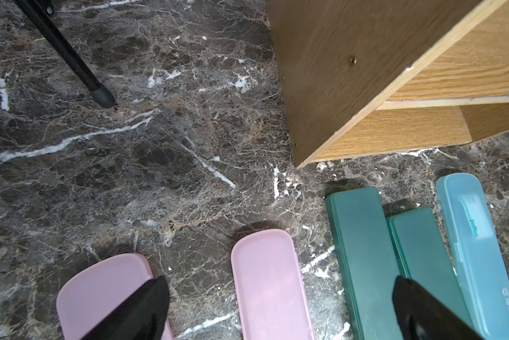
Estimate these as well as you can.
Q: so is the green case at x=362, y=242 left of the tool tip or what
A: no
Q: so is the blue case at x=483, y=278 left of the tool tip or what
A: no
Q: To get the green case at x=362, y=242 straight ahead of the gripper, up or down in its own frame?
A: down
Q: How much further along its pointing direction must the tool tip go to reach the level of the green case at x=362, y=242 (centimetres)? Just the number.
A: 14.4
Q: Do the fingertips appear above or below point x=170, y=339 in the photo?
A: above
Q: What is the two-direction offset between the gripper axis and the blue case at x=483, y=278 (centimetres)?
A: right 27.6, down 18.8
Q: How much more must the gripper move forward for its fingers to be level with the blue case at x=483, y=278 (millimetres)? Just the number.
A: 147
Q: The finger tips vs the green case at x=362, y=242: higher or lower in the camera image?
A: lower
